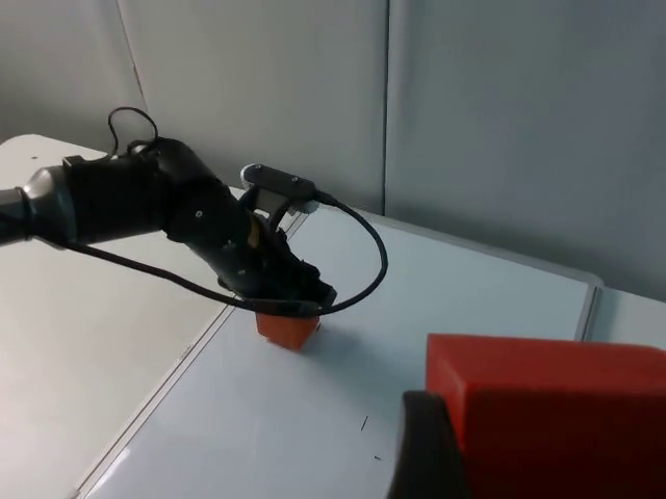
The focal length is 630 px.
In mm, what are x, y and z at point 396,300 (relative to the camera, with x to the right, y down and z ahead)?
(76, 39, 741)

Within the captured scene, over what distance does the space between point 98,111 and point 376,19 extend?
21.19 inches

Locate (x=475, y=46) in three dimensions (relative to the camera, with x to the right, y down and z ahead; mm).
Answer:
(149, -231, 665)

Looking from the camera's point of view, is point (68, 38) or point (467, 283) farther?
point (68, 38)

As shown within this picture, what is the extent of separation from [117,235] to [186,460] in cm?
26.8

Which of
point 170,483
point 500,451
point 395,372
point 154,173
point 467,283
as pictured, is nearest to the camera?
point 500,451

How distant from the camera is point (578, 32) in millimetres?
610

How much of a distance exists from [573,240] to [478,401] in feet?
2.386

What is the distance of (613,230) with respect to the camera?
73.6cm

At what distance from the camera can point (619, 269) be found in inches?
30.24

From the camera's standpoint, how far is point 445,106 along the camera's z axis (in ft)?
2.386

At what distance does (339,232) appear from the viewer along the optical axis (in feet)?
2.738

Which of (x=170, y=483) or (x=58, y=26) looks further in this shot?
(x=58, y=26)

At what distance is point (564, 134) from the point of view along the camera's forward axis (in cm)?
68.4

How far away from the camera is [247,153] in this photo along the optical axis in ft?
3.056

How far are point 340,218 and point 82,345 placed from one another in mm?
357

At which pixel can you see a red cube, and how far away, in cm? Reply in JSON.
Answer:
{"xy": [552, 399], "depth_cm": 9.6}

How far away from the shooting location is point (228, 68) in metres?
0.841
